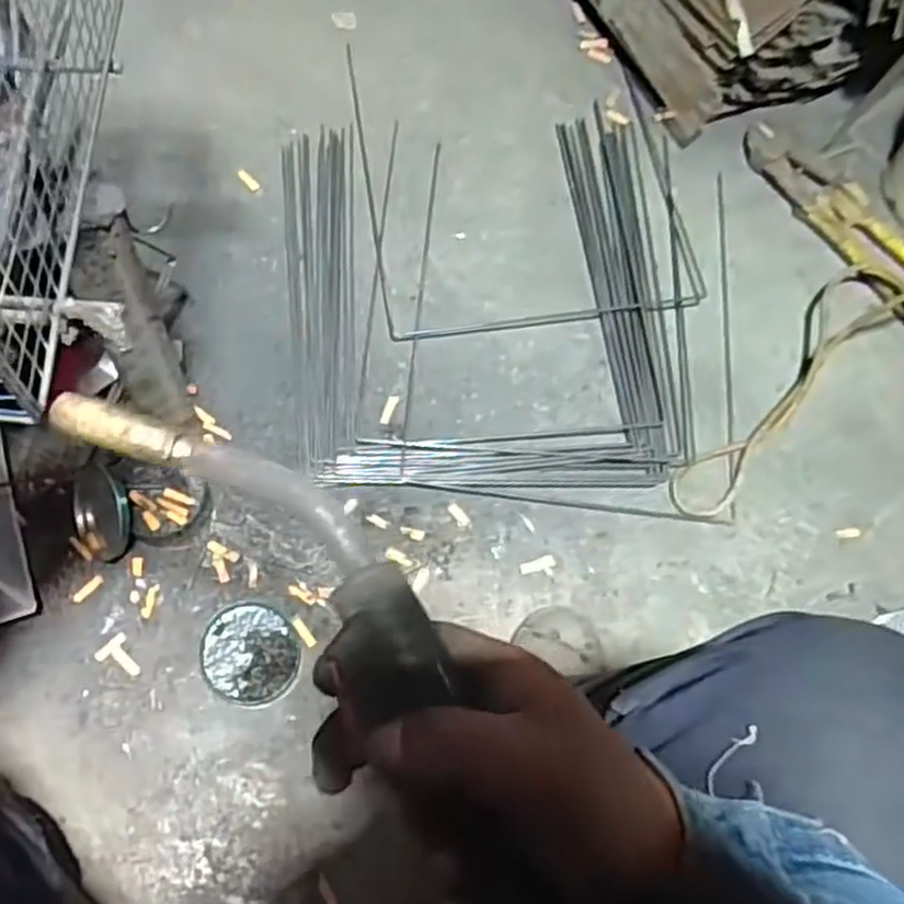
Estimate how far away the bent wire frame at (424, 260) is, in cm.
93.5
